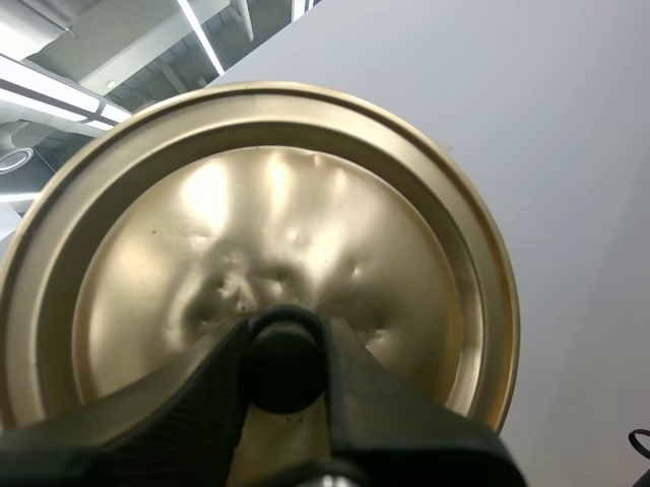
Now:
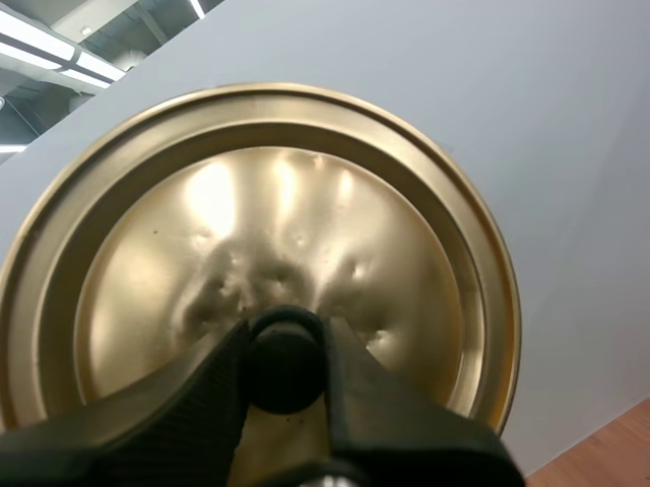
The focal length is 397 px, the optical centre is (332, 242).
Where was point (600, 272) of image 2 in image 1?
[633, 311]
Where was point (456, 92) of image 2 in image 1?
[471, 136]
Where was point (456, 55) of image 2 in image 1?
[469, 100]
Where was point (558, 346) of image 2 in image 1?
[593, 391]
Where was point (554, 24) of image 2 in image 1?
[564, 67]
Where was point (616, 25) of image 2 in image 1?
[627, 65]
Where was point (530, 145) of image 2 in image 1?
[549, 184]
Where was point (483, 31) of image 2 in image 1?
[495, 77]
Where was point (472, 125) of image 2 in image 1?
[489, 167]
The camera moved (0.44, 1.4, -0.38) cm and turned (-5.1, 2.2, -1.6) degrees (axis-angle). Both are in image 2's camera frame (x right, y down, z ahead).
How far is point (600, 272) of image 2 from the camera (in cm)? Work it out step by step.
Match in image 1: (633, 311)
Lens distortion: small
Without the rotation = (633, 311) rotated by (5.1, -2.2, 1.6) degrees = (605, 281)
Disparity in y = 281 - 272 = 9 px, too small to triangulate
Depth ≈ 54.4 cm
